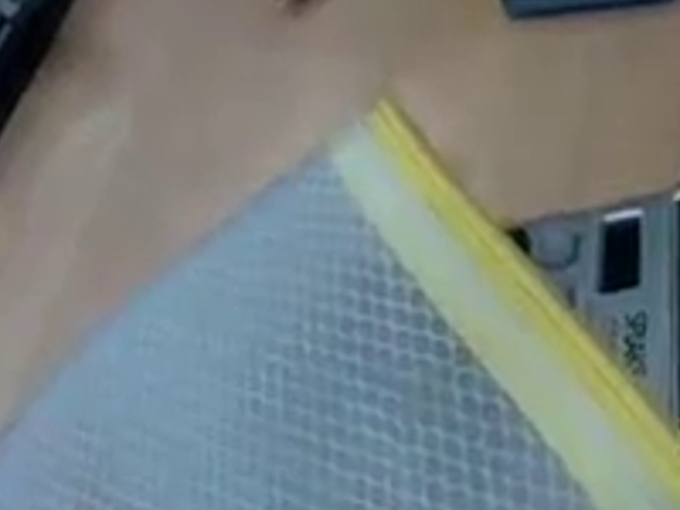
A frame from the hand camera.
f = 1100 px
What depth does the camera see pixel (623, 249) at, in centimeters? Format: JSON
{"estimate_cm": 28.0}

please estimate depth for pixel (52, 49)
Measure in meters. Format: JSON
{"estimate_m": 0.591}

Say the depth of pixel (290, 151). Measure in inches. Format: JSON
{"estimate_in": 17.4}

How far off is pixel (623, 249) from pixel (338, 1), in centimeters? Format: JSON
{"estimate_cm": 24.2}

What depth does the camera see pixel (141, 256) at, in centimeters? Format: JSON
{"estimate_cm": 44.9}

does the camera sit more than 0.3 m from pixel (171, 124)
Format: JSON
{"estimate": true}

